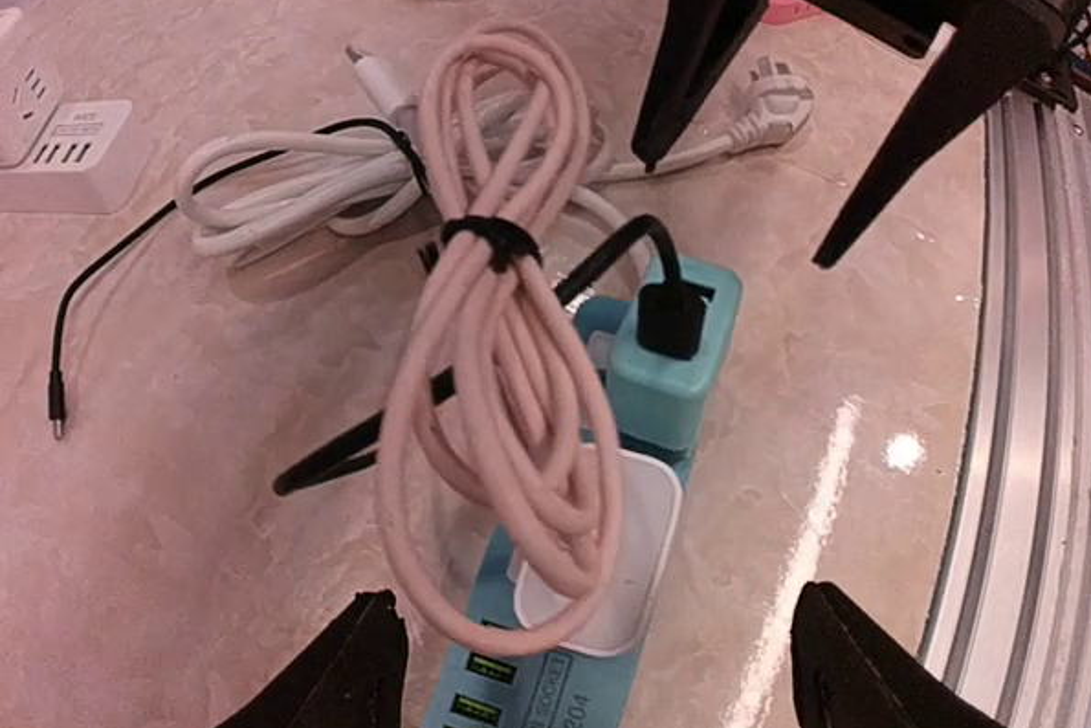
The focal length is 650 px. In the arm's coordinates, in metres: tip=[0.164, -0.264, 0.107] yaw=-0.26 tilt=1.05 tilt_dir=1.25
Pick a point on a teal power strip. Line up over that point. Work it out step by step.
Teal power strip: at (552, 695)
Spot straight below the gripper: (584, 633)
Error right in the image ≈ -0.005 m
Error up in the image ≈ -0.014 m
Image right, in the arm's axes = (cos(yaw), sin(yaw)) = (cos(-0.26), sin(-0.26)) = (0.966, -0.257)
Image up, in the arm's axes = (-sin(yaw), cos(yaw)) = (0.257, 0.966)
Move = error right · image right + error up · image up = -0.005 · (0.966, -0.257) + (-0.014) · (0.257, 0.966) = (-0.008, -0.012) m
Goal = tip + move = (0.164, -0.264) + (-0.008, -0.012) = (0.156, -0.276) m
Distance to move = √((-0.008)² + (-0.012)²) = 0.014 m
Lined up already (within 0.02 m)? 0.014 < 0.02, so yes
